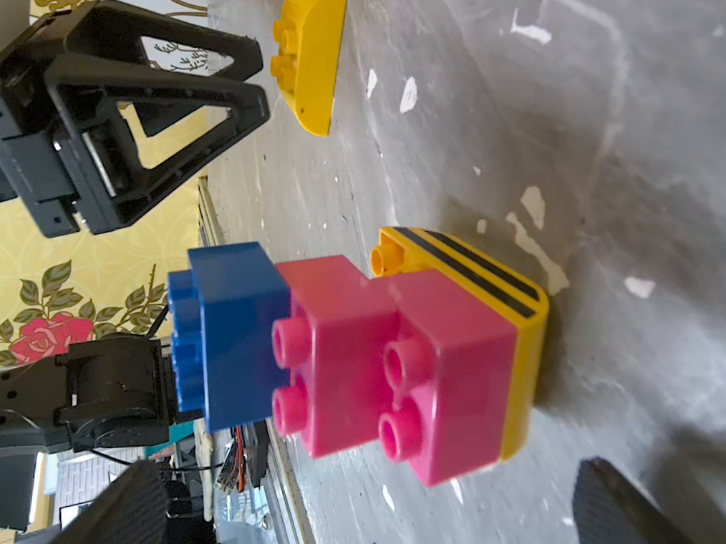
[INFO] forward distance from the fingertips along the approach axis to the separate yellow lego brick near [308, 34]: 157 millimeters.
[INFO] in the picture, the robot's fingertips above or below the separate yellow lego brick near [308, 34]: Below.
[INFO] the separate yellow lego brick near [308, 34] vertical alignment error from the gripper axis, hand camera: 58 millimeters up.
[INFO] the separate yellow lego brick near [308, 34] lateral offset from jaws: 24 millimeters left.
